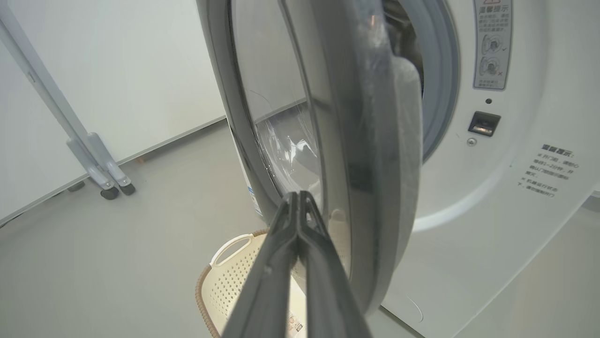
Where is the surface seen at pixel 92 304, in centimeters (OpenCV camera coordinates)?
(-53.2, 34.4, 56.7)

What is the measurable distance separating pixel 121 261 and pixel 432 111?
2.803 feet

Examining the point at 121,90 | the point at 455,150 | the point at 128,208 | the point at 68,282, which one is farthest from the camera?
the point at 121,90

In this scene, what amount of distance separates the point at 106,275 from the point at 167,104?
80.4 centimetres

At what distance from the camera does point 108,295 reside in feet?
1.922

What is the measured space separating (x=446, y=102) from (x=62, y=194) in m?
1.333

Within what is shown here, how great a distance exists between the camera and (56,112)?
2.914 ft

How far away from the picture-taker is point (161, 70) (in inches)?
41.24

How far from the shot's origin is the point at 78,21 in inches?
31.32

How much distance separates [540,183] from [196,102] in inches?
52.54

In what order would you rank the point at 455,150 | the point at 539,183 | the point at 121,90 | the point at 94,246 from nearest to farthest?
the point at 539,183, the point at 455,150, the point at 94,246, the point at 121,90

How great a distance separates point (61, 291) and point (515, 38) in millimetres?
1016

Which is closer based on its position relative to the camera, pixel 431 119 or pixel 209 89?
pixel 431 119

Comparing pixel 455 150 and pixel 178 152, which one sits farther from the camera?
pixel 178 152

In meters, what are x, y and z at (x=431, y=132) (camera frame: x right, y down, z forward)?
(0.146, -0.042, 0.258)

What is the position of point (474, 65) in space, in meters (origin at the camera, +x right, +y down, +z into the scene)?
(0.157, -0.094, 0.204)

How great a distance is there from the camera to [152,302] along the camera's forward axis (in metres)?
0.572

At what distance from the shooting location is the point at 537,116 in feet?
0.591

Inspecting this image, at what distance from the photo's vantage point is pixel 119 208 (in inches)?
33.24

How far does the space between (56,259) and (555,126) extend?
1117 millimetres

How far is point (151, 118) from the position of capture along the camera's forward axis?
111.8 cm

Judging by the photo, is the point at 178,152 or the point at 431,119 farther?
the point at 178,152

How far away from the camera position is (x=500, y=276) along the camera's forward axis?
0.268 meters
